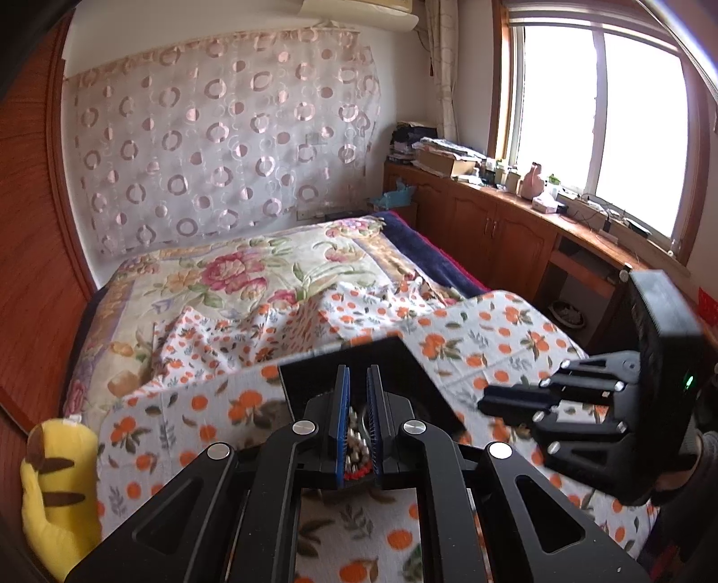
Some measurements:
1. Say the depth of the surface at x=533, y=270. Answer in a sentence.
The surface at x=533, y=270 lies at roughly 4.0 ft from the camera.
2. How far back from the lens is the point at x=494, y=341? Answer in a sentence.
The range from the camera to the point at x=494, y=341 is 1.2 ft.
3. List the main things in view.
A bed with floral bedding, a circle-patterned curtain, a window, wooden cabinets, a black box, a yellow plush item and black grippers are in view.
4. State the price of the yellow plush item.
Can't tell from the photo.
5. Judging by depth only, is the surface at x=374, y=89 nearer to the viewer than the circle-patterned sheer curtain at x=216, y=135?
no
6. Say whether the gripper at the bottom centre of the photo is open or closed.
It is nearly closed, with a narrow gap between its jaws.
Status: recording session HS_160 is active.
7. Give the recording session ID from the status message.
HS_160
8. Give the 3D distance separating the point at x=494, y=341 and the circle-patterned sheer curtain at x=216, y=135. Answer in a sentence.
The estimated distance from the circle-patterned sheer curtain at x=216, y=135 to the point at x=494, y=341 is 6.4 ft.
